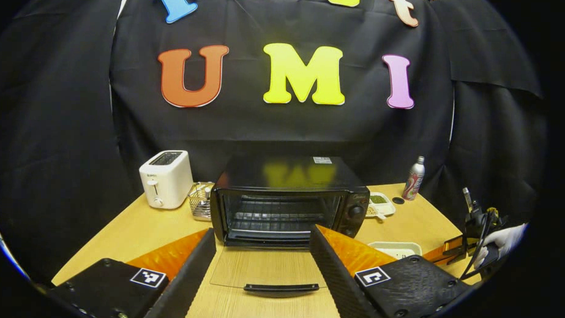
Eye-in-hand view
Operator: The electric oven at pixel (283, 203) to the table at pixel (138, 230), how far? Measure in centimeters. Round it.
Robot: 42 centimeters
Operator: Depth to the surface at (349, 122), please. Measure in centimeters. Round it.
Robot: 75 centimeters
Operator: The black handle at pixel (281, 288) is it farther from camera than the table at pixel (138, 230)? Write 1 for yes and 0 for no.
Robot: 0
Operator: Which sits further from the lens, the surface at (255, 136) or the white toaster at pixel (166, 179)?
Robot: the surface at (255, 136)
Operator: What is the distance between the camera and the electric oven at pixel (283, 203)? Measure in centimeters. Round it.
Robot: 53 centimeters
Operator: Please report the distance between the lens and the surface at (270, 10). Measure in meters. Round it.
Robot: 0.57 meters
